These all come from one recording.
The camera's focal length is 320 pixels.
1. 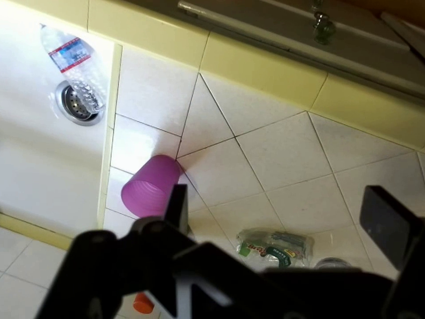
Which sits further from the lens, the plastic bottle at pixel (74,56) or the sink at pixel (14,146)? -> the sink
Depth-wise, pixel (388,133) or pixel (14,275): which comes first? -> pixel (388,133)
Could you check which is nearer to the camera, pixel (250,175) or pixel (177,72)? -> pixel (177,72)
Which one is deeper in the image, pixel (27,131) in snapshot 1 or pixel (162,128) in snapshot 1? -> pixel (27,131) in snapshot 1
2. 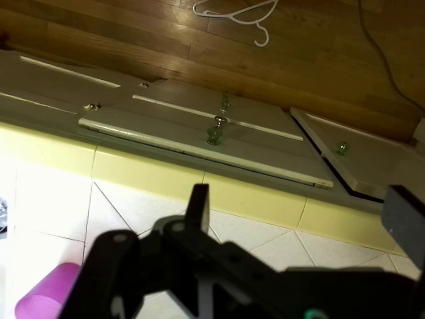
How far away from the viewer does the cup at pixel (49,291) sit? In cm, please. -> 46.3 centimeters
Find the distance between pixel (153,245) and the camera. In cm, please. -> 11.5 centimeters
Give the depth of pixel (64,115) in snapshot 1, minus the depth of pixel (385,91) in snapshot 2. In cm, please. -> -51.8 centimeters
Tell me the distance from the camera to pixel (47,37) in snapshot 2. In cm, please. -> 131.4 centimeters
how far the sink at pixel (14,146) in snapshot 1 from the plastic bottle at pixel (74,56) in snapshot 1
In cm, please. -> 38.7 centimeters
